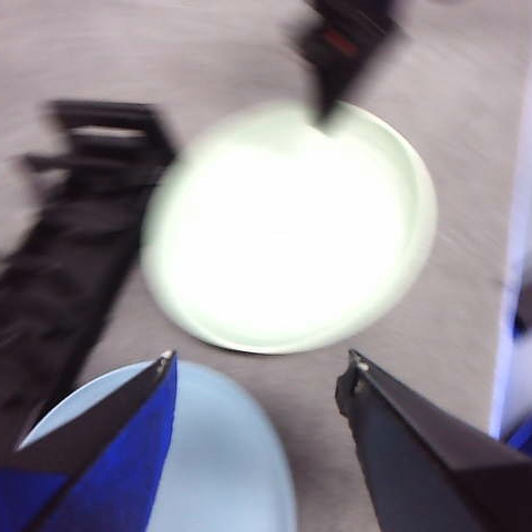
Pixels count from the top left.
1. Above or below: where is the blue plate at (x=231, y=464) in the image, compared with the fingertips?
below
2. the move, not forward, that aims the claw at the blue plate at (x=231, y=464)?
0.8 inches left / 6.7 inches down
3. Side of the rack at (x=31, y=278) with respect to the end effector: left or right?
left
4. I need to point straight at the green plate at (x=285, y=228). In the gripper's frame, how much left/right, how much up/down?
0.8 inches right / 1.7 inches down
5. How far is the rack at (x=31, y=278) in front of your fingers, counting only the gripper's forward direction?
11.2 inches
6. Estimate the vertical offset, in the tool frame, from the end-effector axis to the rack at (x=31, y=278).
3.5 inches down
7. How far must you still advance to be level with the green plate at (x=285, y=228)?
11.2 inches
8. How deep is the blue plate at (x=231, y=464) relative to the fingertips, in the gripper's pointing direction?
6.1 inches
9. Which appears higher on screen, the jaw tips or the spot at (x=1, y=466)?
the jaw tips
